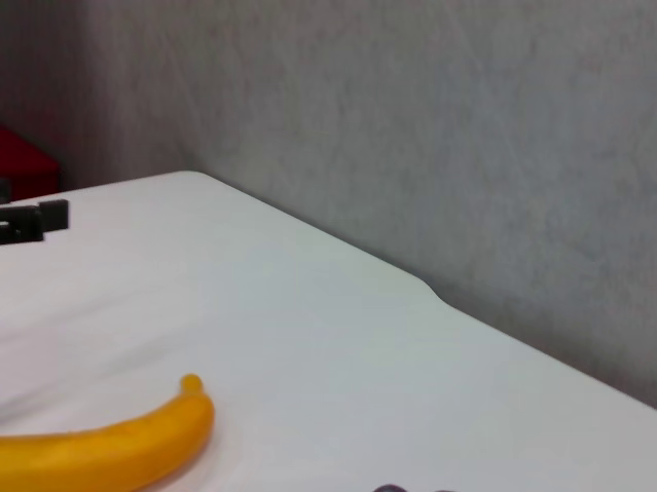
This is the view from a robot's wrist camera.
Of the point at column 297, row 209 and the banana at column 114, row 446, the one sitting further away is the point at column 297, row 209.
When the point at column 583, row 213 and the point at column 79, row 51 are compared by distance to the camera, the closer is the point at column 583, row 213.
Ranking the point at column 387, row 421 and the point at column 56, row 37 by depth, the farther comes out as the point at column 56, row 37.
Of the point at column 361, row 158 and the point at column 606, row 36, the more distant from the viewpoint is the point at column 361, row 158.
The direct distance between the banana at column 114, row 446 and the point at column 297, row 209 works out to 0.484 m.
